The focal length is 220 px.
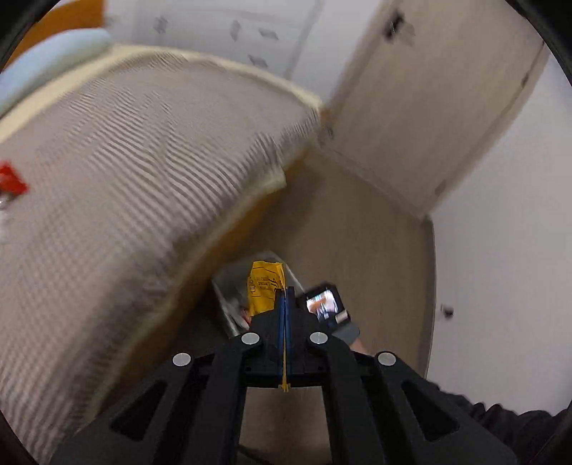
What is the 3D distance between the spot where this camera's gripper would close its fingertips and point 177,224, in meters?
0.173

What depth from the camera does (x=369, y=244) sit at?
1.013m

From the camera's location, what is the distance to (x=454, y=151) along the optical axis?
91.7 centimetres

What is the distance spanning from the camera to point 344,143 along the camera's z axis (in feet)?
4.055

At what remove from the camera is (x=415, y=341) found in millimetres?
793

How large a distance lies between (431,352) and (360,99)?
136.2 centimetres

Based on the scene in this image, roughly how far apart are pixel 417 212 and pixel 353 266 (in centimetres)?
80.6

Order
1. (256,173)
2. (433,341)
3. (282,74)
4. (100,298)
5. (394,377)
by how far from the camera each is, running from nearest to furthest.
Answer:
(394,377), (100,298), (256,173), (433,341), (282,74)

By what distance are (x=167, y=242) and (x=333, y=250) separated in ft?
2.536

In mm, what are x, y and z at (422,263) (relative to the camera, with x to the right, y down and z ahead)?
(798, 129, 1083)

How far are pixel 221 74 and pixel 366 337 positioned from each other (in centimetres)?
106.1

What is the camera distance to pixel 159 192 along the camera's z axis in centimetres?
24.6

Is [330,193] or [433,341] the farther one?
[330,193]

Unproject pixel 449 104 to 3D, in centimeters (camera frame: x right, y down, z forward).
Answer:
(89.7, -73.3, 75.3)

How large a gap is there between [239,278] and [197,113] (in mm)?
447

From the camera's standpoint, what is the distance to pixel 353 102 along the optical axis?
1.024 m

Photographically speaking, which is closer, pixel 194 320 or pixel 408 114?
pixel 194 320

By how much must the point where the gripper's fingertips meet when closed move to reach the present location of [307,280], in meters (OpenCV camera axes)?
(0.088, 0.112, 0.663)

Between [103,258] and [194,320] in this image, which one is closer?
[103,258]

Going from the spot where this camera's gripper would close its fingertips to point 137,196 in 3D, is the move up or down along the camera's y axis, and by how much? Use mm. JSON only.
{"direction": "up", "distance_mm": 91}

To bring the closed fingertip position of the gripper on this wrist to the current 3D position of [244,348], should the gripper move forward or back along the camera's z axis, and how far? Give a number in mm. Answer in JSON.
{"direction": "back", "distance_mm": 58}

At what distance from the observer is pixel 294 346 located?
0.080 m

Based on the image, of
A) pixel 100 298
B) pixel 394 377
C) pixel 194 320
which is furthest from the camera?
pixel 194 320

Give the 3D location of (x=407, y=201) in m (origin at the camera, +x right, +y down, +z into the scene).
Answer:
(0.834, -0.261, 1.294)

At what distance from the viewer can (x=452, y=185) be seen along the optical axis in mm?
1053

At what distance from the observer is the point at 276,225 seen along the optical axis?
2.915ft

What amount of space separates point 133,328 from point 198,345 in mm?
446
